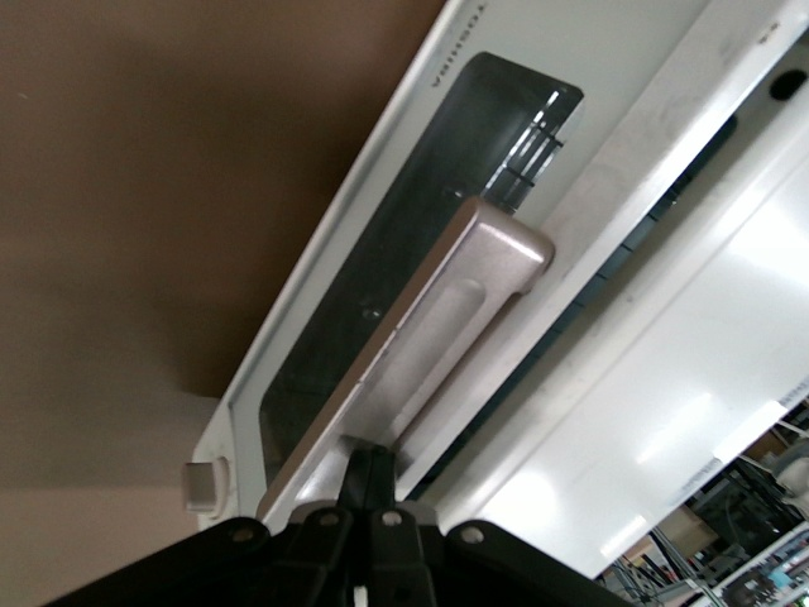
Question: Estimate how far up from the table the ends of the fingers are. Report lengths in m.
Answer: The drop is 0.191 m.

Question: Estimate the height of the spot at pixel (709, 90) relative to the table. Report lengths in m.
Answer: Its height is 0.186 m.

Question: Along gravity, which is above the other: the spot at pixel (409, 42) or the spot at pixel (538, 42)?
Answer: The spot at pixel (538, 42) is higher.

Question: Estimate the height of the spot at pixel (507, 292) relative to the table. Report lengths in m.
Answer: It's 0.187 m up.

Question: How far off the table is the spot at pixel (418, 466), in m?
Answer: It's 0.197 m up.

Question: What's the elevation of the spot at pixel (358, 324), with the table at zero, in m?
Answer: It's 0.059 m up.

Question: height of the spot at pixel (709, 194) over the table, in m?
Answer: Its height is 0.200 m.

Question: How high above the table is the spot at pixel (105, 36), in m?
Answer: It's 0.000 m up.

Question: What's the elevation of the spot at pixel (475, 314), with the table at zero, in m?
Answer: It's 0.186 m up.

